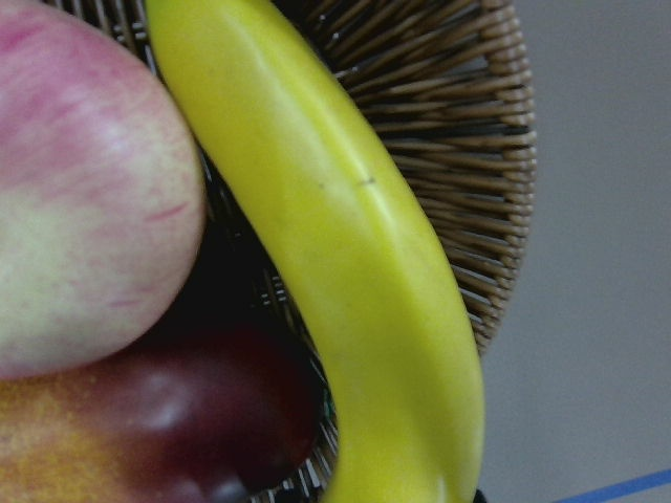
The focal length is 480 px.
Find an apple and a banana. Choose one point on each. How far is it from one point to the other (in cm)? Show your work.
Apple: pixel (103, 194), depth ≈ 9.2 cm
Banana: pixel (343, 227), depth ≈ 9.3 cm
Difference in the image plane ≈ 4.6 cm
Depth difference = 9.3 − 9.2 = 0.1 cm
Distance = √(difference in the image plane² + depth difference²) = √(4.6² + 0.1²) = 4.6 cm
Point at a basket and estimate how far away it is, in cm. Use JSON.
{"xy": [436, 73], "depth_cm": 13.0}
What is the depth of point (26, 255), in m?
0.092
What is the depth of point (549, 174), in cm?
18.3
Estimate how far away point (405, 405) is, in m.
0.102
